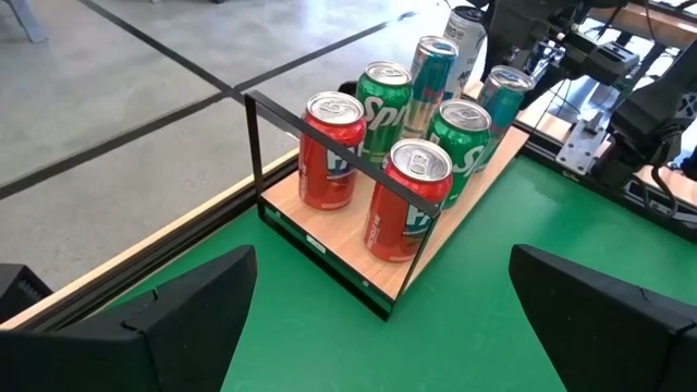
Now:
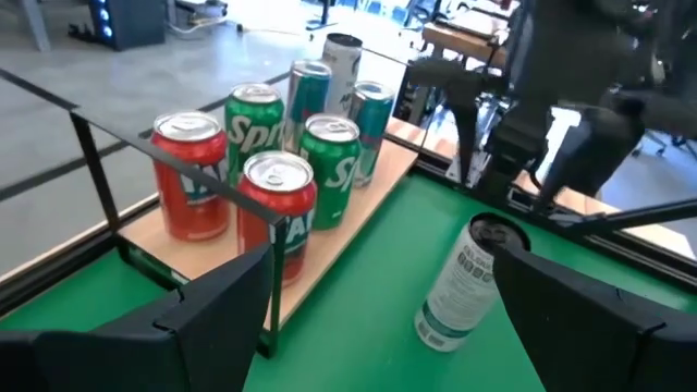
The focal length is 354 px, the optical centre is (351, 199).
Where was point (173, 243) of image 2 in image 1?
[306, 209]
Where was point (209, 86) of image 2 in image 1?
[298, 40]
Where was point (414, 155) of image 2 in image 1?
[525, 136]
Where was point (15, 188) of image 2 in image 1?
[139, 132]
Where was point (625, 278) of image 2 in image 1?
out of view
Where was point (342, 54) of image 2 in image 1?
[470, 31]
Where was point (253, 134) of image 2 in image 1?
[383, 114]
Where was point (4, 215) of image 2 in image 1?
[132, 155]
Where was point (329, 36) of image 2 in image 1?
[455, 9]
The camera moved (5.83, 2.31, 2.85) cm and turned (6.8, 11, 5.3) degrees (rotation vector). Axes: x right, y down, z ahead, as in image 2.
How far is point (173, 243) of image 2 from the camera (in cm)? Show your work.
In image 1: (306, 209)
Lens distortion: small
With the camera's turn undone = (306, 209) rotated by (-6.8, -11, -5.3) degrees = (237, 261)
Disparity in x = 237 - 173 = 64 px
Pixels from centre = 237 - 351 = -114 px
Depth = (focal length · move right - pixels from centre · move ahead) / disparity = (354 · 5.83 - (-114) · 2.85) / 64 = (2063.82 - (-324.9)) / 64 = 2388.72 / 64 = 37.3 cm
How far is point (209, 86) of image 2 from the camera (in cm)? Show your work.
In image 1: (298, 40)
Lens distortion: small
With the camera's turn undone = (298, 40) rotated by (-6.8, -11, -5.3) degrees = (217, 90)
Disparity in x = 217 - 209 = 8 px, too small to triangulate
Depth by eye ≈ 288.2 cm
